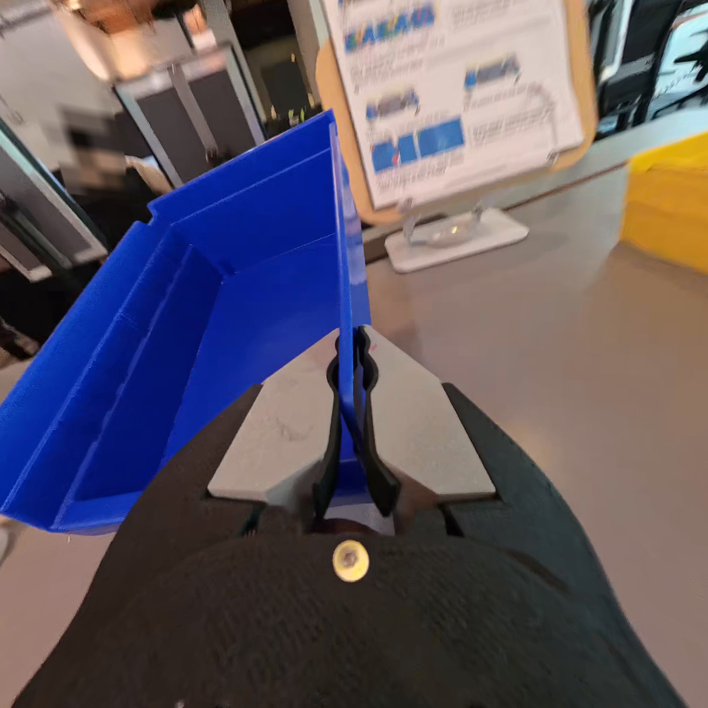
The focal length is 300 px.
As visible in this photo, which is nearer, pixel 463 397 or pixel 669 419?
pixel 463 397

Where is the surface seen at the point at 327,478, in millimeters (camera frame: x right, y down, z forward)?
(-7, 31, 74)

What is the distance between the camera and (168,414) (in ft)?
0.799

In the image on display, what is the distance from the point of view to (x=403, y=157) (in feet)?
1.315

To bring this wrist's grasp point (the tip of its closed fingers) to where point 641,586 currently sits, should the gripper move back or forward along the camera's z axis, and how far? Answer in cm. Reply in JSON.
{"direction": "forward", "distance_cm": 1.9}

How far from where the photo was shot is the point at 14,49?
3911 mm

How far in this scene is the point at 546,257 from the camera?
43.2 cm

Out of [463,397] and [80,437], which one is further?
[80,437]

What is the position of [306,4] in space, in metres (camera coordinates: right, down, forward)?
(-0.741, -5.498, 4.679)

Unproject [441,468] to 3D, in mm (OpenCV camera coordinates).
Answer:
(21, 27, 69)

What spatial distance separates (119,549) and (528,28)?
605mm

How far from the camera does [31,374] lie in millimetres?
177

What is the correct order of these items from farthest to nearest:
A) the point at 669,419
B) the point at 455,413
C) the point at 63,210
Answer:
the point at 63,210, the point at 669,419, the point at 455,413

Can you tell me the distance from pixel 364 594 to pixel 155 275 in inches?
12.22

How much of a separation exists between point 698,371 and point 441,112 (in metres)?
0.401

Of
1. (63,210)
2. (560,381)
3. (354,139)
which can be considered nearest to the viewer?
(560,381)

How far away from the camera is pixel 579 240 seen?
0.440 m

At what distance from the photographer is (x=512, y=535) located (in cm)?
5.7

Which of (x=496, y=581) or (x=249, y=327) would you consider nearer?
(x=496, y=581)

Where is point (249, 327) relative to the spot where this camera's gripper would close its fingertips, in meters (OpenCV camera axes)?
(-0.099, -0.011, 0.130)

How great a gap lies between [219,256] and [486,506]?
1.164 ft

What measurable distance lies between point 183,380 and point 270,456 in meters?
0.234

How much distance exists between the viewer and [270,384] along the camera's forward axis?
9.4 cm

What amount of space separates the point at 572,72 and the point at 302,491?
22.81 inches

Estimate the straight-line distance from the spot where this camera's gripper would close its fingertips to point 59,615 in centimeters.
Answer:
34.8

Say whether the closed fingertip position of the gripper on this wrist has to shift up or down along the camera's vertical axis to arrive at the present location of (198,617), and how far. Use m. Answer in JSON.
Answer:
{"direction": "down", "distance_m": 0.053}

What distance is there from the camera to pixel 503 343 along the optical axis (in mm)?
334
